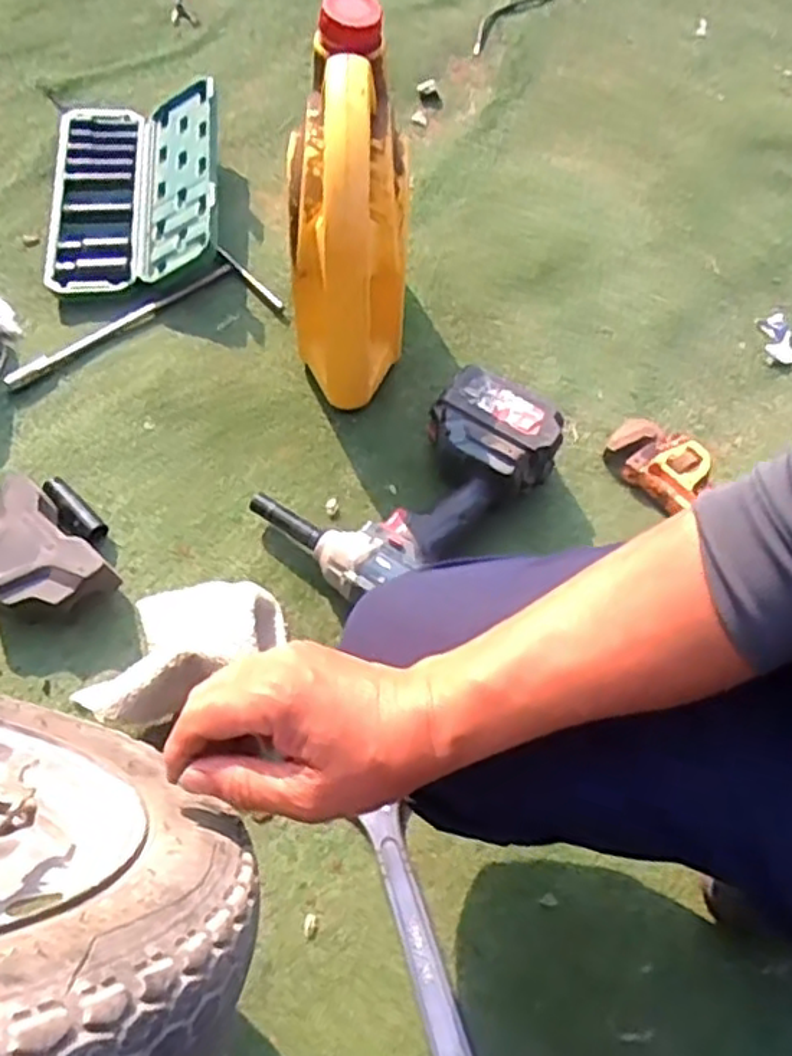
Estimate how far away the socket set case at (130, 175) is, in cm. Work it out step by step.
Edges: (211, 78), (49, 291)
Actual span ≈ 31.6 cm
Span in the image = √((211 − 49)² + (291 − 78)²) = 268 px
Focal length ≈ 830 px
Depth = focal length × actual span ÷ span in the image = 830 × 31.6 ÷ 268 = 97.9 cm
